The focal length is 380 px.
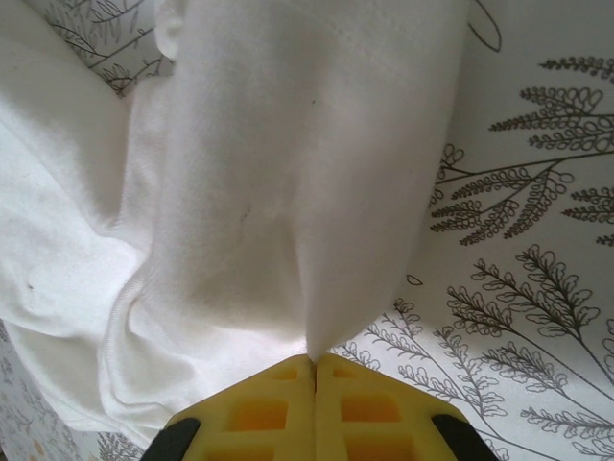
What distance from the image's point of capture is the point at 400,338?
0.103m

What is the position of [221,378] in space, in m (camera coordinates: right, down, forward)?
(-0.034, 0.057, 0.142)

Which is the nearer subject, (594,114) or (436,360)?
(594,114)

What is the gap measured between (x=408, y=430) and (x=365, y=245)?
4.5 cm

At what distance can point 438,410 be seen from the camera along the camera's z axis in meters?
0.064

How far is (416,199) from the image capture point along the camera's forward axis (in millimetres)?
87

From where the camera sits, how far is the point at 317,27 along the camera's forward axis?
0.078 m

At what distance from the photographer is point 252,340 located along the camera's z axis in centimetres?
11.8

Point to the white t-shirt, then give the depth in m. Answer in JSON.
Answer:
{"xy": [307, 221], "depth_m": 0.096}

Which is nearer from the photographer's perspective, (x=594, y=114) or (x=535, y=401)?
(x=594, y=114)

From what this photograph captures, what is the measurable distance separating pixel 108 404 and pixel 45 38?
152mm

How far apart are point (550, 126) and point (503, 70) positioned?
14 mm

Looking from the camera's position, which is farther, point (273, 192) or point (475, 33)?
point (273, 192)

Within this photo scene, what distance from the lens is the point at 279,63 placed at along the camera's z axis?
0.269 ft

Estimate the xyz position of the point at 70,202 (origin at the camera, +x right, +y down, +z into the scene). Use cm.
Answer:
(-9.1, -1.1, 14.2)

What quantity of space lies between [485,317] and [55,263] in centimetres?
16.9

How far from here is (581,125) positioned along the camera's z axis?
6.8 cm

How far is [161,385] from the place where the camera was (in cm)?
15.1
